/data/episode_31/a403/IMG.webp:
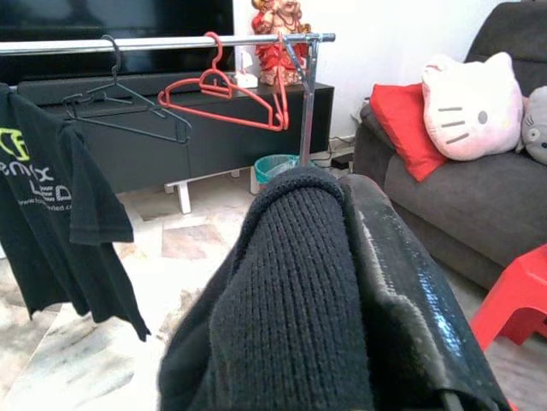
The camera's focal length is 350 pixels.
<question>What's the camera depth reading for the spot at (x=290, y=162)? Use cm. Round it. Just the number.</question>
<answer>158</answer>
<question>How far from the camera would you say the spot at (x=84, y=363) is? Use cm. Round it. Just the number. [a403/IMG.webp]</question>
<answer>96</answer>
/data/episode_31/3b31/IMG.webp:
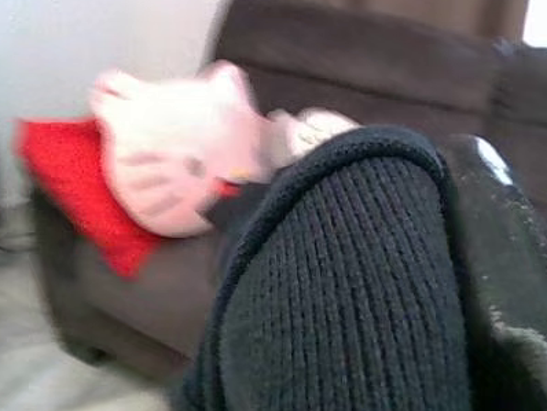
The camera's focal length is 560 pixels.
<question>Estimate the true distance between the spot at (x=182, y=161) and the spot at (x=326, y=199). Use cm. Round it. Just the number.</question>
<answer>106</answer>
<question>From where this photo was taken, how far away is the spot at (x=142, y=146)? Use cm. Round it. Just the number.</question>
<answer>109</answer>
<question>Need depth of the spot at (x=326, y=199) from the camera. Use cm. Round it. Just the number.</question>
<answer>7</answer>
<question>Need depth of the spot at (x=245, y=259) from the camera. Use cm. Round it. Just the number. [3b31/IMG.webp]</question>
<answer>7</answer>
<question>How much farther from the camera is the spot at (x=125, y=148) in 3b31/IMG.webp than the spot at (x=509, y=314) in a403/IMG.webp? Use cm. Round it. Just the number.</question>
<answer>33</answer>
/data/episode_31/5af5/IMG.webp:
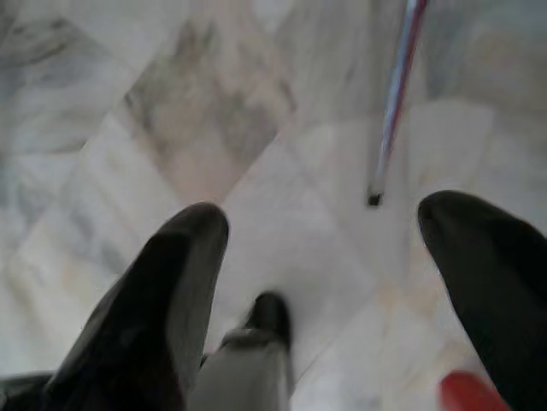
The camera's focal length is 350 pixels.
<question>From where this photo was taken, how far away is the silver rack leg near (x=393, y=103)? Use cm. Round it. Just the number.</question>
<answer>46</answer>
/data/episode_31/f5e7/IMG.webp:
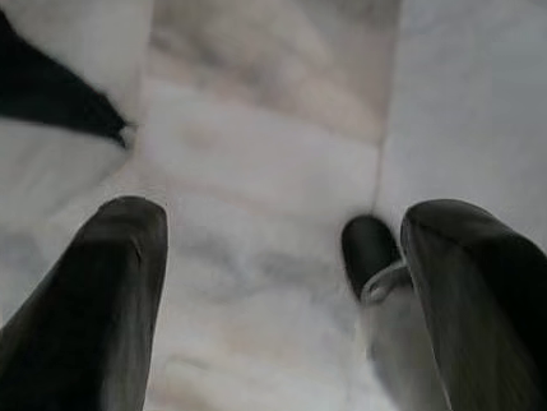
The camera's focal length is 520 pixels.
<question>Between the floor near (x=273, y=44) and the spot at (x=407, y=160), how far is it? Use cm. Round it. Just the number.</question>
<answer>22</answer>
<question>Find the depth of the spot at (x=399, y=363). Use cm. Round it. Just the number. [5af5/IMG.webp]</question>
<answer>60</answer>
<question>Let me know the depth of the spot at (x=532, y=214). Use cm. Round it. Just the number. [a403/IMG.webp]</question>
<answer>95</answer>
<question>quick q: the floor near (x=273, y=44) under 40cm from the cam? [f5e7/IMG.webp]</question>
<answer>No.</answer>
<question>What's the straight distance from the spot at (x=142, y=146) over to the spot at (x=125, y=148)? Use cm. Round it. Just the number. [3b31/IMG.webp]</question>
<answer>3</answer>
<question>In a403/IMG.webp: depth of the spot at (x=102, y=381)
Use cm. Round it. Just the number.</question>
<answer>91</answer>
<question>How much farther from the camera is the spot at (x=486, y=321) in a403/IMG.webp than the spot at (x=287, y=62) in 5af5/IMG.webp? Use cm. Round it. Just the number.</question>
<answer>12</answer>
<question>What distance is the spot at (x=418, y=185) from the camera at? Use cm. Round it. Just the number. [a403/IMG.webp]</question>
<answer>122</answer>
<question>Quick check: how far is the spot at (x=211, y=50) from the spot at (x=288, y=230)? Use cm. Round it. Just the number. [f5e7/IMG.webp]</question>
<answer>25</answer>
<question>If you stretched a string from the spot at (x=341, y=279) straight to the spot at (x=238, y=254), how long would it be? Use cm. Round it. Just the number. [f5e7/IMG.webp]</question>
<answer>13</answer>
